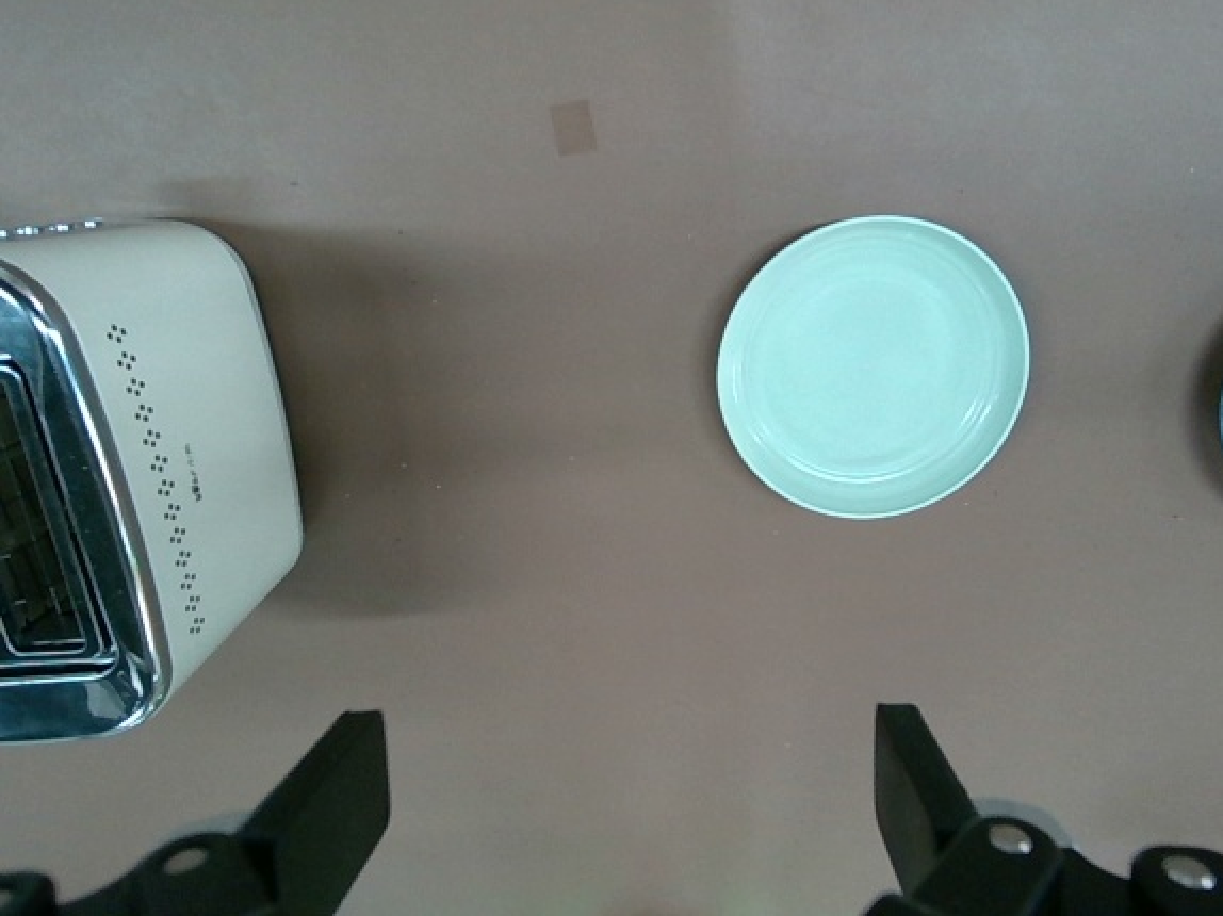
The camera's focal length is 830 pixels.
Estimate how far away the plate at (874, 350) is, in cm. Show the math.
Actual span ≈ 20.0 cm
Edge pixels: (719, 366), (1028, 366)
Span in the image = 1028 - 719 = 309 px
Distance = focal length · actual span / span in the image = 830 · 20.0 / 309 = 53.7 cm
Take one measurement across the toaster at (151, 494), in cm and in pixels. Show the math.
Actual span ≈ 26.8 cm
Edge pixels: (151, 222), (151, 714)
Span in the image = 714 - 222 = 492 px
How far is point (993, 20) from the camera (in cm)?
48.5
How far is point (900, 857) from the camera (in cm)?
13.0
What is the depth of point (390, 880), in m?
0.68
